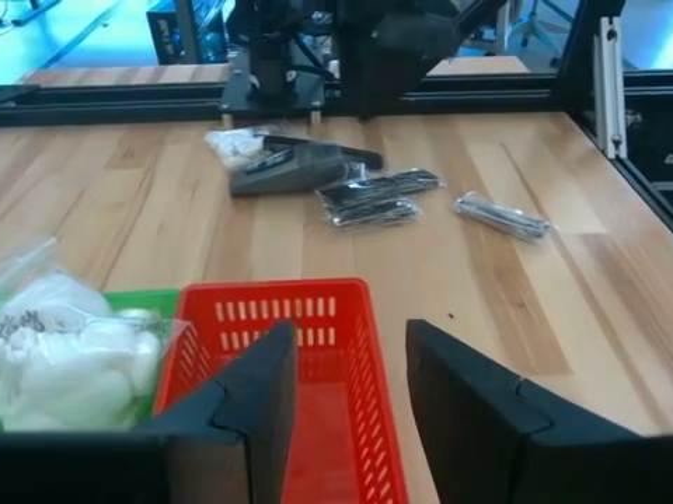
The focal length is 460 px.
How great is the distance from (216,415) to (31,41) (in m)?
4.287

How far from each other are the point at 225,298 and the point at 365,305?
8.6 cm

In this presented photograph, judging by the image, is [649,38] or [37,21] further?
[37,21]

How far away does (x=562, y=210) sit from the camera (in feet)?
1.382

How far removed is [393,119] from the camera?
1.826ft

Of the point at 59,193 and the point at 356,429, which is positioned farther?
the point at 59,193

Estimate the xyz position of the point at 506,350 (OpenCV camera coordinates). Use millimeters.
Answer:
(114, 66, 308)

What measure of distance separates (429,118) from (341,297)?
35.3 cm

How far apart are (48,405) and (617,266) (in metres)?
0.400

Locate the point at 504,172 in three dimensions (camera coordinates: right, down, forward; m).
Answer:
(0.169, -0.080, 0.468)

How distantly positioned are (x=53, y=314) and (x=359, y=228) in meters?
0.249

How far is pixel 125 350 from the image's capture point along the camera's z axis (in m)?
0.232

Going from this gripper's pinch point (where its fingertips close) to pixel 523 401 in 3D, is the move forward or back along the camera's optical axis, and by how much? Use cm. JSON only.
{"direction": "back", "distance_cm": 4.2}

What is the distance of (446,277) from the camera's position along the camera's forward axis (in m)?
0.358

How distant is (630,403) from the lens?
0.280 meters

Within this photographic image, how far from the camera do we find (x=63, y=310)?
0.225 meters

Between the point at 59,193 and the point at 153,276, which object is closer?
the point at 153,276

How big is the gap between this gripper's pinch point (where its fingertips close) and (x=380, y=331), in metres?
0.216

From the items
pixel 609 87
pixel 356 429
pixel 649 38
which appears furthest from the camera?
pixel 649 38

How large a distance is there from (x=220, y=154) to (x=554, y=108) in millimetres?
404

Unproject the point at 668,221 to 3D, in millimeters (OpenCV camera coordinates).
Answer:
(290, -26, 407)

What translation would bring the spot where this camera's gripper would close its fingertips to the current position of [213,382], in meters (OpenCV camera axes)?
(-0.025, 0.000, -0.039)

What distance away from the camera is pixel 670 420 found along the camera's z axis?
10.68 inches

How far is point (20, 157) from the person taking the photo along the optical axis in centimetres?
50.0

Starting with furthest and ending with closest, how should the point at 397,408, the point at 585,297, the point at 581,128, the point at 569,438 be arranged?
the point at 581,128 → the point at 585,297 → the point at 397,408 → the point at 569,438

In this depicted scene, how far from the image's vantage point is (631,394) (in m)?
0.284

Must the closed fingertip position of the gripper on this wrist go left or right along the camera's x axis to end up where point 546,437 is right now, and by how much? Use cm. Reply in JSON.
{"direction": "right", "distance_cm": 2.1}
